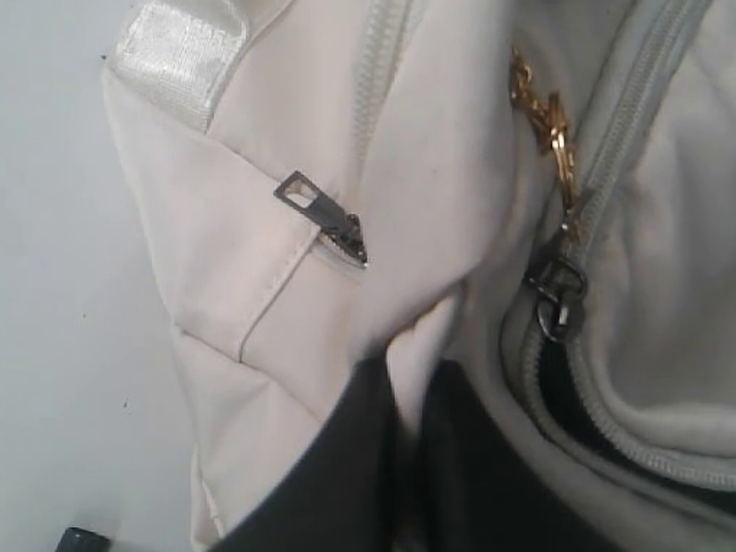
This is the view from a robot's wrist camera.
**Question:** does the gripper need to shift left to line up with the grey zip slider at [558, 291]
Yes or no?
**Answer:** no

